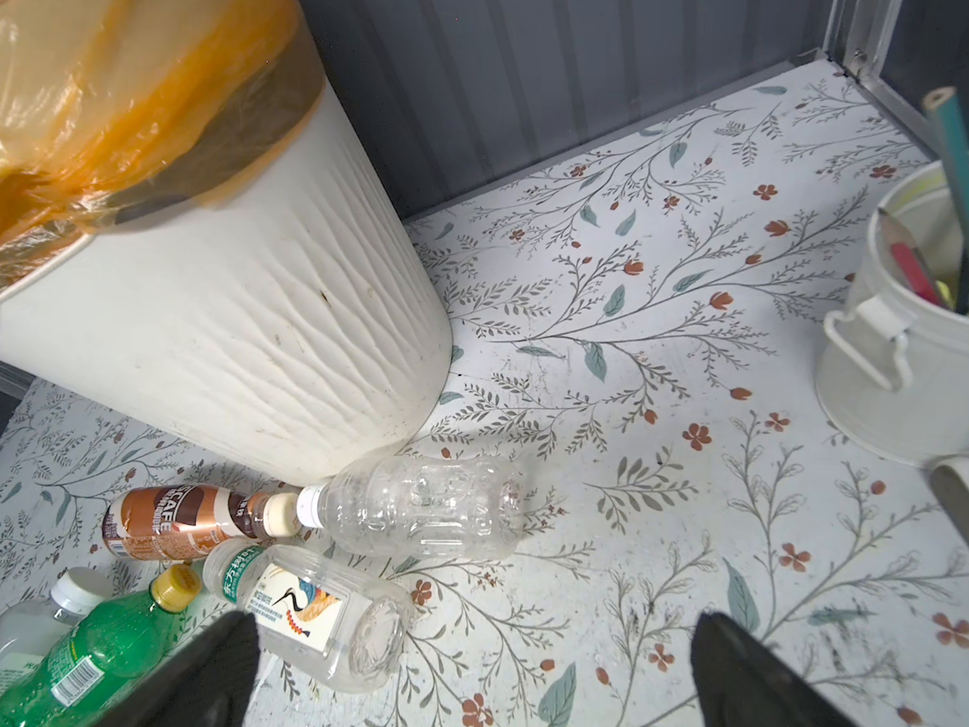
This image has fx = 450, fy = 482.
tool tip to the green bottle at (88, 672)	0.377 m
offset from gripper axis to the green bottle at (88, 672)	0.269 m left and 0.226 m down
